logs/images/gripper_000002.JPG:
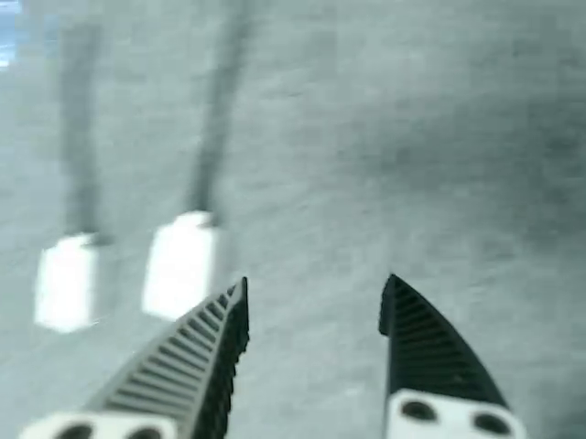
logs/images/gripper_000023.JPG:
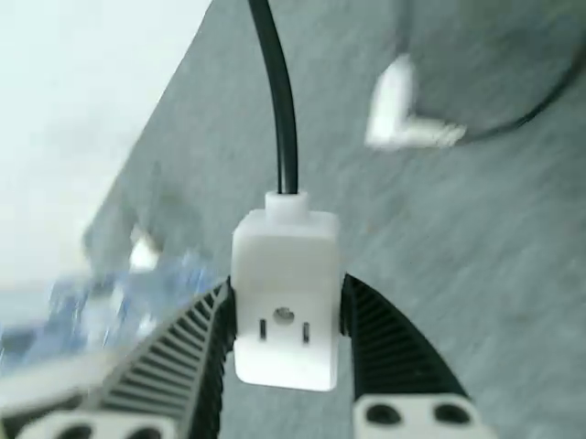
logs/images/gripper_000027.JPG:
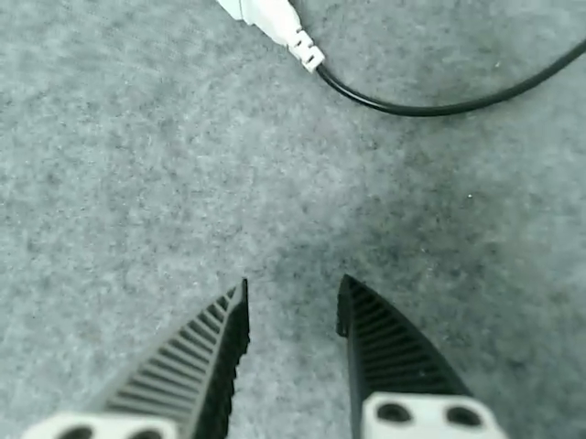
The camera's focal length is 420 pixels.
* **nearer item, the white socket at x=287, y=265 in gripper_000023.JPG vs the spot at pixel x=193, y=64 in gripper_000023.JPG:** The white socket at x=287, y=265 in gripper_000023.JPG
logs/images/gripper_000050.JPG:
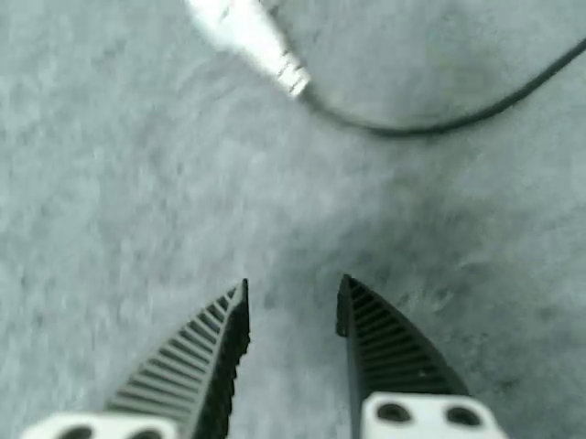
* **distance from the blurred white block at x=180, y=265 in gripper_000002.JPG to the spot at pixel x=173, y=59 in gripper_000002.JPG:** 12 cm
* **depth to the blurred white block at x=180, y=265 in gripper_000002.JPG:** 26 cm
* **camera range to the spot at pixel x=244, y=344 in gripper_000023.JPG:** 13 cm
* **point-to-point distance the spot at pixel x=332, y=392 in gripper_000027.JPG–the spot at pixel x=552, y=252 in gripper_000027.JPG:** 10 cm
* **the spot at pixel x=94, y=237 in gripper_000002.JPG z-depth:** 29 cm
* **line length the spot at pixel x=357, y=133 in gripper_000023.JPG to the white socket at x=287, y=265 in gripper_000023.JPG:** 25 cm
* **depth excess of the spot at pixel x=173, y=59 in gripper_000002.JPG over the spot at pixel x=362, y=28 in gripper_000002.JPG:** 4 cm
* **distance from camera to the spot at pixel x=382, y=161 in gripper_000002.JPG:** 20 cm
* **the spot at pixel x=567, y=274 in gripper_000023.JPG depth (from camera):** 27 cm
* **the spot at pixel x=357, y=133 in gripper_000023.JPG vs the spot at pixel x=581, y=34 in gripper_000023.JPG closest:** The spot at pixel x=581, y=34 in gripper_000023.JPG
